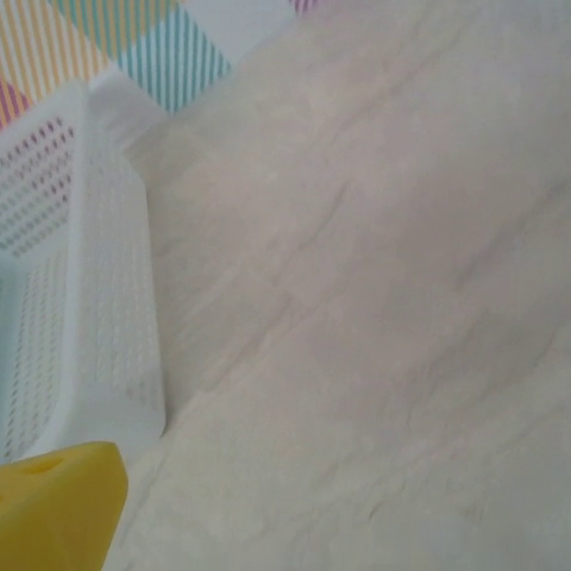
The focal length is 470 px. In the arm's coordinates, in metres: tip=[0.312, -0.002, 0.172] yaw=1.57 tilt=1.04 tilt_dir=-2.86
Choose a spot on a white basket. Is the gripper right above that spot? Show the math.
White basket: at (66, 353)
Spot straight below the gripper: (499, 514)
Error right in the image ≈ -0.191 m
Error up in the image ≈ 0.075 m
Image right, in the arm's axes = (cos(yaw), sin(yaw)) = (cos(1.57), sin(1.57)) = (0.001, 1.000)
Image up, in the arm's axes = (-sin(yaw), cos(yaw)) = (-1.000, 0.001)
Move = error right * image right + error up * image up = -0.191 * (0.001, 1.000) + 0.075 * (-1.000, 0.001) = (-0.075, -0.191) m
New position = tip + move = (0.312, -0.002) + (-0.075, -0.191) = (0.237, -0.193) m
Length of the move = sqrt((-0.075)^2 + (-0.191)^2) = 0.205 m
Lined up (within 0.02 m)? 0.205 >= 0.02, so no
